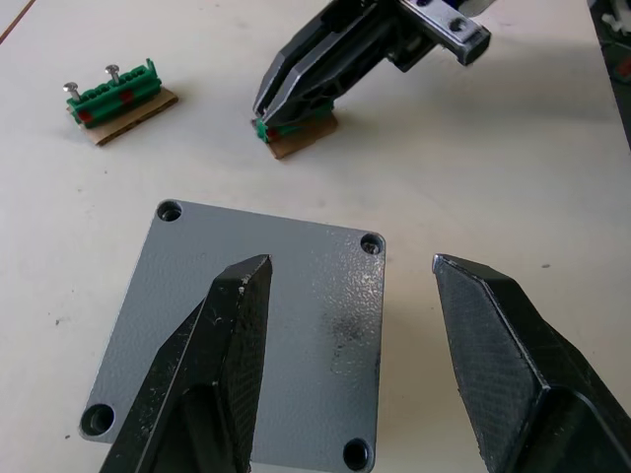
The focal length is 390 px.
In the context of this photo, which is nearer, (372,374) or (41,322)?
(372,374)

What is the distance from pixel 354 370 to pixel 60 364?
0.12 metres

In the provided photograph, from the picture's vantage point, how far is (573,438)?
0.184 feet

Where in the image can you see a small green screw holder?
(293, 133)

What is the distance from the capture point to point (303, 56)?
0.604 ft

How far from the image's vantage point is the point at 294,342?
0.371 ft

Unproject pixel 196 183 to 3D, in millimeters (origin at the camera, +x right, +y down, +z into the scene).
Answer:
(-61, -27, 197)

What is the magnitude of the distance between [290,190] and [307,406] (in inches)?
4.67

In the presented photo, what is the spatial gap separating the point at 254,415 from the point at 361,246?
0.07 meters

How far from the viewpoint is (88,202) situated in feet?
0.61

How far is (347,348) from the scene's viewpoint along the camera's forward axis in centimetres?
11.4

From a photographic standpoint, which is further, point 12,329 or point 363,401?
point 12,329

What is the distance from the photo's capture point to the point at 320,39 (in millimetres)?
178

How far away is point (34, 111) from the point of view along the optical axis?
205mm

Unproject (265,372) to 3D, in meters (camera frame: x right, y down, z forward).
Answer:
(-0.014, 0.038, 0.108)

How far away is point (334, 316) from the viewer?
118mm

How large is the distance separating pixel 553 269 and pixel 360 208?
0.333ft

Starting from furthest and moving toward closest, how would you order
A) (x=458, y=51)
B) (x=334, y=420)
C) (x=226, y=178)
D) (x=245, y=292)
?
1. (x=226, y=178)
2. (x=458, y=51)
3. (x=334, y=420)
4. (x=245, y=292)
